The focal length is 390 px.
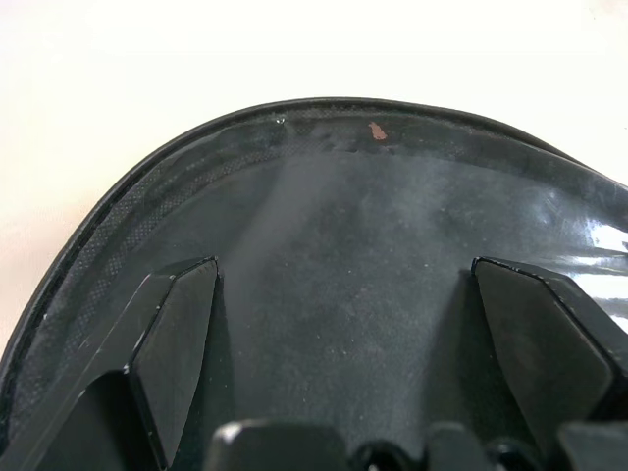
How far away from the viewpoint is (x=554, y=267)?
0.106 m

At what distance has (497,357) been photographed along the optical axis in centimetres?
9.3

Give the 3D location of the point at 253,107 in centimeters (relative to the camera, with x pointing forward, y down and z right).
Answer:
(11.8, -4.0, -1.8)

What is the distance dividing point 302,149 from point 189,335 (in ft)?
0.219

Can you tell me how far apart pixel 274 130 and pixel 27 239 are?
81mm

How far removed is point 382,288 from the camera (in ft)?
0.344

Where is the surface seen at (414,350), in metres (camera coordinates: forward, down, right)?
(0.098, 0.029, 0.026)

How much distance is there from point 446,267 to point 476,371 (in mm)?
29

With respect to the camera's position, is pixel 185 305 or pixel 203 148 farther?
pixel 203 148

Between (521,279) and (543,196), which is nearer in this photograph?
(521,279)

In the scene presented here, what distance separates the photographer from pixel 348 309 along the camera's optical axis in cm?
10.2

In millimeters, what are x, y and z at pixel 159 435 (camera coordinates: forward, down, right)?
(63, 33, -25)

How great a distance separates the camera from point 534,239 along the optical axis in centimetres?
11.3

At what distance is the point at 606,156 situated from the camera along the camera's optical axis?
13.1 centimetres

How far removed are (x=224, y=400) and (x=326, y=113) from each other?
0.288ft

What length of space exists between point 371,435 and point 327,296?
3.5 centimetres

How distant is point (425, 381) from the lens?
0.305 feet

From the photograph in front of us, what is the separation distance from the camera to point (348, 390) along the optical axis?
91mm

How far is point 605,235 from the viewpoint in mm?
110

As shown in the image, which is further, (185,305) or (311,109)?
(311,109)

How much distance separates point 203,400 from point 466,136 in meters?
0.108
